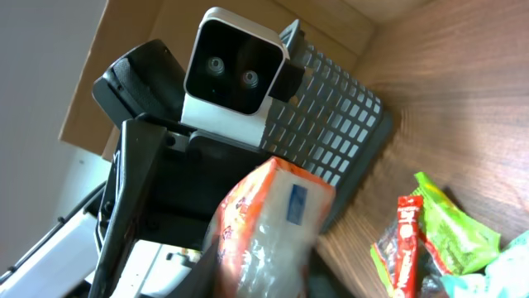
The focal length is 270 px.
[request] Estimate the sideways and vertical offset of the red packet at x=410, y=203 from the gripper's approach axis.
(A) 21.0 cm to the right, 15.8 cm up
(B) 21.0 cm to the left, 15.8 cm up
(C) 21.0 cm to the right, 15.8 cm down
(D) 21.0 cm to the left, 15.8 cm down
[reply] C
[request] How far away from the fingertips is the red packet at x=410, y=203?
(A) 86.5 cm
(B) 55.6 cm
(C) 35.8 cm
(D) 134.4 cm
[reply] C
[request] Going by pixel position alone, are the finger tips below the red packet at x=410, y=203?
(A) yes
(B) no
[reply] A
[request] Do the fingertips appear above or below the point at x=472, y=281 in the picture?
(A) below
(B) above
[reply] B
